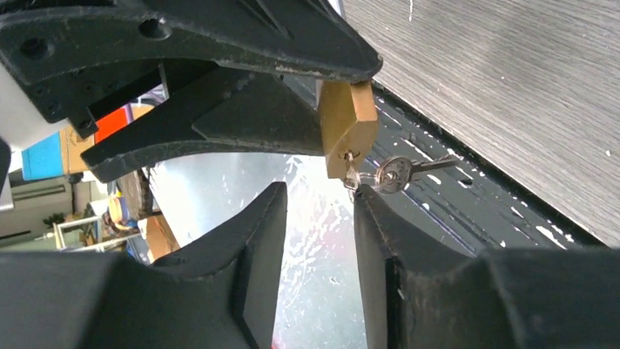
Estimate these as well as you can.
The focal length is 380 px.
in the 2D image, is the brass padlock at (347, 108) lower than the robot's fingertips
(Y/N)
N.

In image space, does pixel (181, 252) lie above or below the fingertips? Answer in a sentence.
Pixel (181, 252) appears below the fingertips in the shot.

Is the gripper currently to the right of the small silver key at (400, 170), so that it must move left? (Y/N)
N.

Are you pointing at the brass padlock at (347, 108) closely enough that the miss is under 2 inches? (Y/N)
Y.

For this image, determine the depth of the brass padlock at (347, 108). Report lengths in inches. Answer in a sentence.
In camera coordinates, the brass padlock at (347, 108) has a depth of 5.8 inches.

